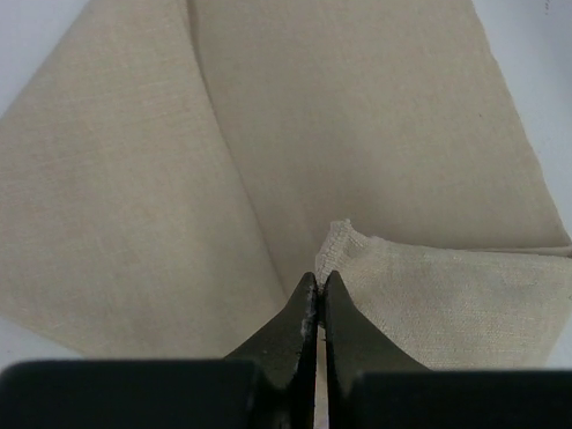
* **direct distance the surface at (536, 2)–the surface at (414, 89) (metres):** 0.13
* **direct distance the surface at (75, 222)–the surface at (554, 108) (metres):** 0.30
* **nearer item, the surface at (536, 2) vs the surface at (461, 339):** surface at (461, 339)
* **the surface at (461, 339) ↔ the surface at (125, 163) distance (metres):** 0.20
* **the surface at (125, 163) distance from viewpoint (metres):** 0.23
* **the surface at (414, 89) depth from viewpoint (metres):** 0.27
* **depth to the surface at (554, 108) (metres):** 0.29
* **depth to the surface at (190, 238) (metres):** 0.23
